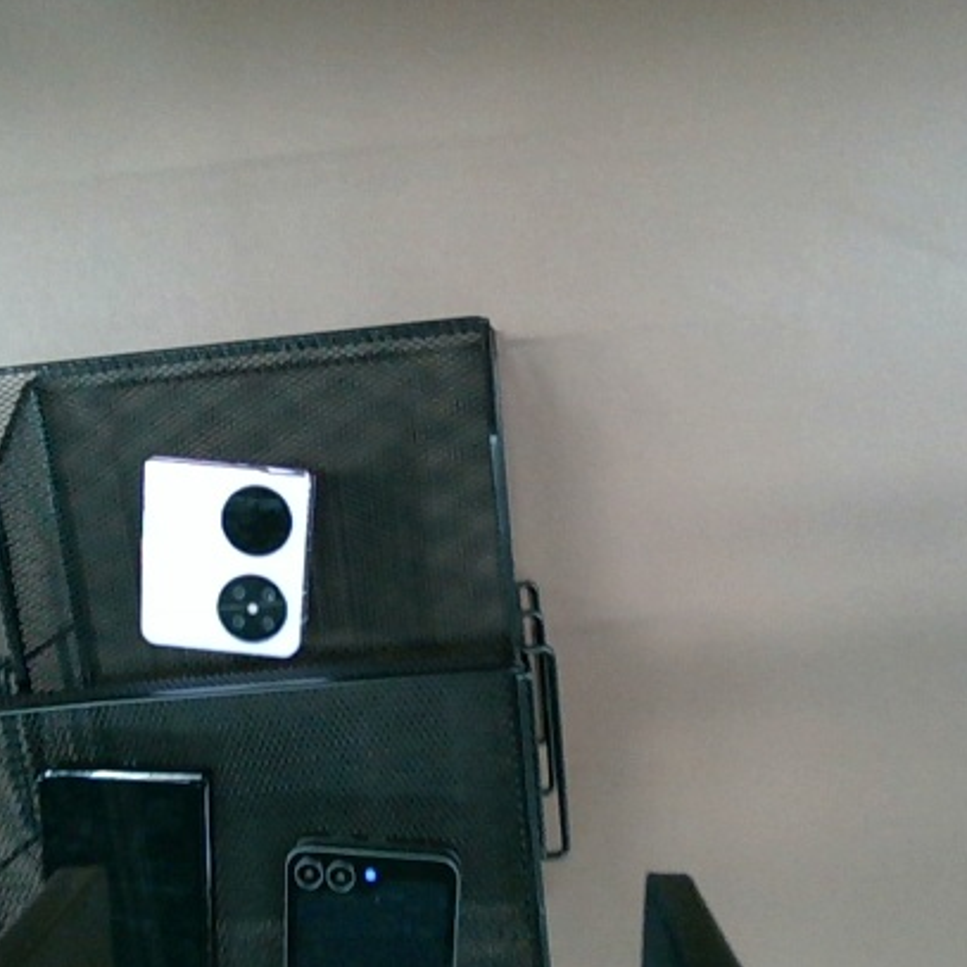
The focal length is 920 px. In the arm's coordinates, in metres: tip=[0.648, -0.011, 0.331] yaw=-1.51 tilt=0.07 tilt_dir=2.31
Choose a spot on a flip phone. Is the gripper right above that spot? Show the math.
Flip phone: at (371, 934)
Going straight down, the gripper lands at: (453, 574)
Error right in the image ≈ -0.031 m
Error up in the image ≈ -0.127 m
Image right, in the arm's axes = (cos(yaw), sin(yaw)) = (cos(-1.51), sin(-1.51)) = (0.061, -0.998)
Image up, in the arm's axes = (-sin(yaw), cos(yaw)) = (0.998, 0.061)
Move = error right × image right + error up × image up = -0.031 × (0.061, -0.998) + (-0.127) × (0.998, 0.061) = (-0.129, 0.023) m
Target = tip + move = (0.648, -0.011) + (-0.129, 0.023) = (0.519, 0.012) m
Distance to move = √((-0.129)² + 0.023²) = 0.131 m
Lined up (within 0.02 m)? 0.131 ≥ 0.02, so no
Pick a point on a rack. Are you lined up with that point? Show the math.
Rack: at (226, 350)
Going straight down, the gripper lands at: (453, 574)
Error right in the image ≈ -0.112 m
Error up in the image ≈ 0.118 m
Image right, in the arm's axes = (cos(yaw), sin(yaw)) = (cos(-1.51), sin(-1.51)) = (0.061, -0.998)
Image up, in the arm's axes = (-sin(yaw), cos(yaw)) = (0.998, 0.061)
Move = error right × image right + error up × image up = -0.112 × (0.061, -0.998) + 0.118 × (0.998, 0.061) = (0.111, 0.119) m
Target = tip + move = (0.648, -0.011) + (0.111, 0.119) = (0.759, 0.108) m
Distance to move = √(0.111² + 0.119²) = 0.163 m
Lined up (within 0.02 m)? 0.163 ≥ 0.02, so no
